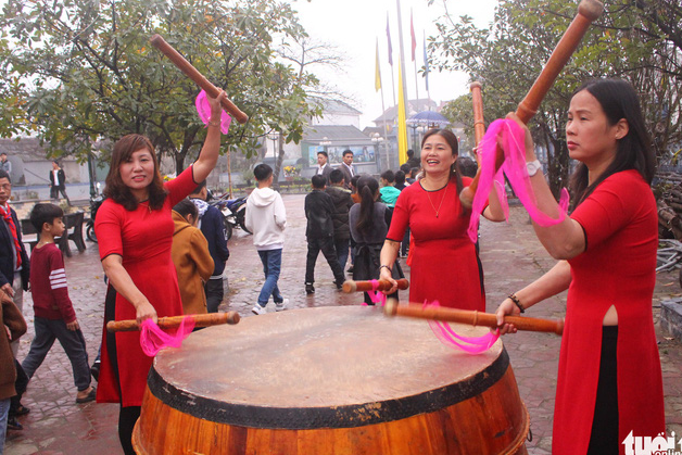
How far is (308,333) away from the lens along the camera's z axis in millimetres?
2502

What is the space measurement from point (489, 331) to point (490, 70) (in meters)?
11.2

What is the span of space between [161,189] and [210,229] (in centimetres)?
281

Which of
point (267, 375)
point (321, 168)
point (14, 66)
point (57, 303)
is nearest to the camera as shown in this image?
point (267, 375)

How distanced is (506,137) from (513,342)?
168 inches

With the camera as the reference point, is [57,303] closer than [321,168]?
Yes

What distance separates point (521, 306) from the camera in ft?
6.74

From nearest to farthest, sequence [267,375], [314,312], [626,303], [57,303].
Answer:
[626,303] → [267,375] → [314,312] → [57,303]

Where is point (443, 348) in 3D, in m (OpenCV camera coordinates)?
(0.39, 0.46, 2.22)

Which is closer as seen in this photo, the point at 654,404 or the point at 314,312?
the point at 654,404

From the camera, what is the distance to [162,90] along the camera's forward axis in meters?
6.53

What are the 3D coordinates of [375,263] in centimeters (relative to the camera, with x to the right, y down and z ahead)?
(39, 41, 665)

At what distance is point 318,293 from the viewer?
8206 mm

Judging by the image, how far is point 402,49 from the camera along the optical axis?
17584 millimetres

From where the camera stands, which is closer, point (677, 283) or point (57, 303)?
point (57, 303)

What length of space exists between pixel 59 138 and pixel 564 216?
246 inches

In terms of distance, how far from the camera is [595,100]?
1.74 m

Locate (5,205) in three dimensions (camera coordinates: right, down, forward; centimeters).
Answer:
(-286, -19, 502)

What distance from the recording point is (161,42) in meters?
2.65

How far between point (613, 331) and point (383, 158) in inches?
1936

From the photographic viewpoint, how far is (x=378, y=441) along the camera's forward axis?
5.51 ft

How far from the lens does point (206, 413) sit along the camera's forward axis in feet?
5.96

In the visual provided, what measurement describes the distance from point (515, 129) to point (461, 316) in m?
0.65
